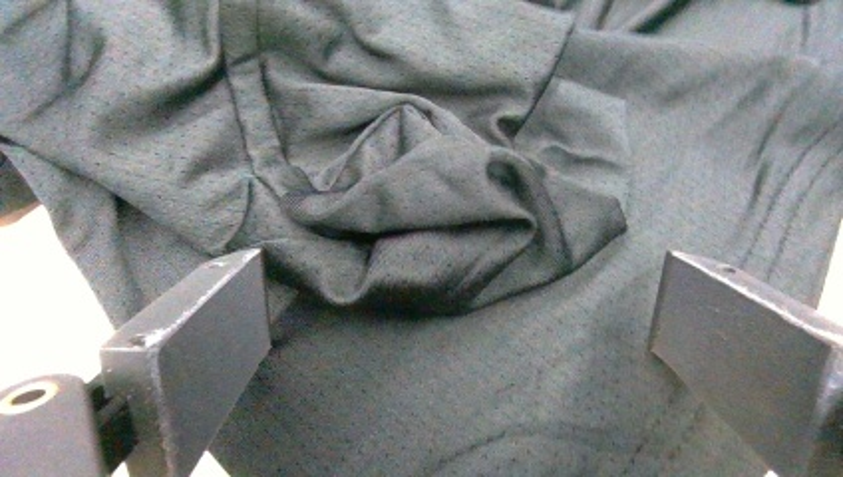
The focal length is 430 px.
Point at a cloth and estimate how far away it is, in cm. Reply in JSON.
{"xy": [458, 152], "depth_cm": 10.1}
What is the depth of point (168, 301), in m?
0.069
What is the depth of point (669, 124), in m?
0.132
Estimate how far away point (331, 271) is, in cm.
9.7
